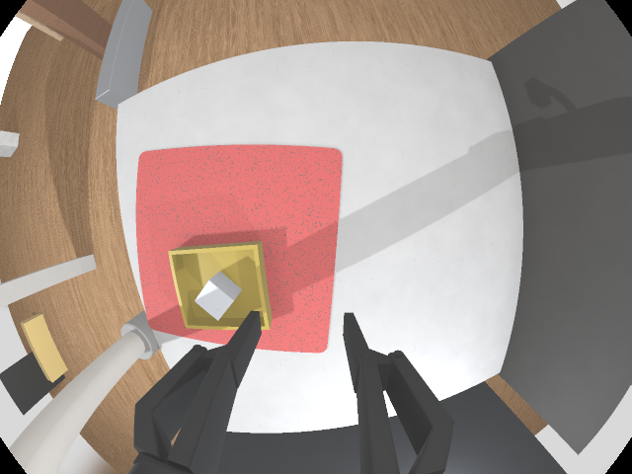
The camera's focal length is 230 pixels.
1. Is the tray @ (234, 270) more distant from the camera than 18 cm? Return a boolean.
True
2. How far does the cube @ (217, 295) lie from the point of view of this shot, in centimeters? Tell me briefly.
Roughly 30.6 cm.
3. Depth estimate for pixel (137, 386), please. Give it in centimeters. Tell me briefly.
Roughly 116.0 cm.
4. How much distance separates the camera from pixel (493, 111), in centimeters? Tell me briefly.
Estimated at 32.9 cm.
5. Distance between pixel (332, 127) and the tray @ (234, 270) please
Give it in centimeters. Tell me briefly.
Close to 26.8 cm.
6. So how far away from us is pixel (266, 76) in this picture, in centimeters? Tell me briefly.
Somewhere near 31.1 cm.
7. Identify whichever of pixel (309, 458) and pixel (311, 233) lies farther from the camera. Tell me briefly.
The farther one is pixel (309, 458).
